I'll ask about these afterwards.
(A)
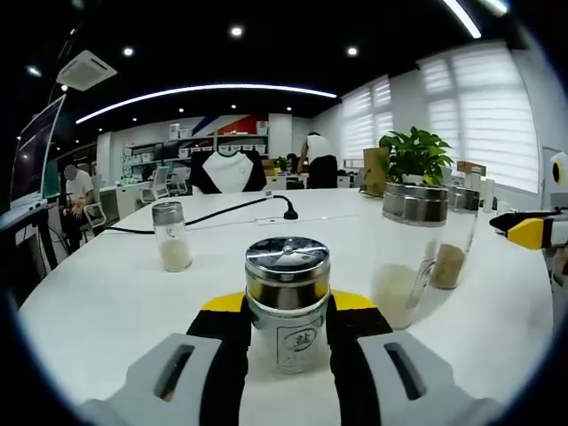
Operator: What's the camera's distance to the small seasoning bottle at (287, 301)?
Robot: 0.08 m.
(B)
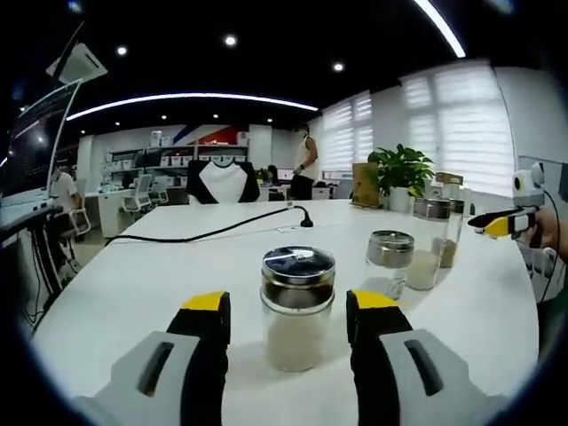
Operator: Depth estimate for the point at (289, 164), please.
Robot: 5.59 m.
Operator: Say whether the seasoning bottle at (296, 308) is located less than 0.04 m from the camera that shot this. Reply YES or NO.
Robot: NO.
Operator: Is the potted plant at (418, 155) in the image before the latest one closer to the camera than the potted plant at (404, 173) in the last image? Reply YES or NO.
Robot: YES.
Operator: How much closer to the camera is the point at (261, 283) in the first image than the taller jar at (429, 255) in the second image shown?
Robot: 0.10 m.
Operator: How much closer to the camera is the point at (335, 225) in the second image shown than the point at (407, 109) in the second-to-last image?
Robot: 1.51 m.
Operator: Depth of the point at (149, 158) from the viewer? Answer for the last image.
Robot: 2.63 m.
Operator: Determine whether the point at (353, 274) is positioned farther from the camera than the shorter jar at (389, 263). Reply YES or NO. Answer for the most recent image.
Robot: YES.
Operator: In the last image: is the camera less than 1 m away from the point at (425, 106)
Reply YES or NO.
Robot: NO.
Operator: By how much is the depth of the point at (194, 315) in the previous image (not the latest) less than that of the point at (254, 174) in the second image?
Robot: 1.06 m.
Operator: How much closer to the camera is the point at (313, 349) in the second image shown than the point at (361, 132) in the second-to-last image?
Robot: 3.23 m.
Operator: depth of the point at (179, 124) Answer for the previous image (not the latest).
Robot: 4.14 m.
